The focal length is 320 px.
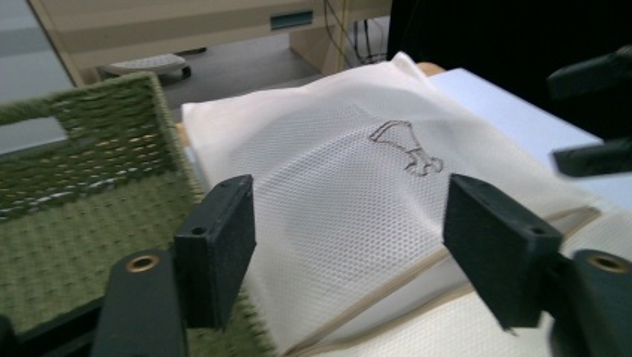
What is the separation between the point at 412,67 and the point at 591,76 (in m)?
0.313

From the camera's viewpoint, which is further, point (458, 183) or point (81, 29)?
point (81, 29)

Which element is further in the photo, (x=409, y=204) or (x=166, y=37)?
(x=166, y=37)

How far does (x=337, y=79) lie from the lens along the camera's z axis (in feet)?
1.692

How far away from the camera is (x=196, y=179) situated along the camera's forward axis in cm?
21.1

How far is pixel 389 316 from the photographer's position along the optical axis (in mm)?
263

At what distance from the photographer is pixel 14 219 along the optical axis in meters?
0.320

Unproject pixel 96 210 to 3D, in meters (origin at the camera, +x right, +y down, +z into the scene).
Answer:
(-0.227, 0.033, 0.332)

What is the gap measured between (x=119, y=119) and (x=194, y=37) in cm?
117.8

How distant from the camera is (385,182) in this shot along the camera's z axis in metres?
0.284

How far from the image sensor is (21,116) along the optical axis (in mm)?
275

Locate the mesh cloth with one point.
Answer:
(336,185)

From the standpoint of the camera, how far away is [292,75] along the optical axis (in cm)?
186.7

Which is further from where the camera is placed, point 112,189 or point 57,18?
point 57,18

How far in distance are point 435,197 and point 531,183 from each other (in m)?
0.160

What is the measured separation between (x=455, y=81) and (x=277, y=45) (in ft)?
5.927

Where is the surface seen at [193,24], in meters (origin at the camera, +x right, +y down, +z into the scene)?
(-0.498, -0.623, 1.297)

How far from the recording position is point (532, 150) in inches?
17.07
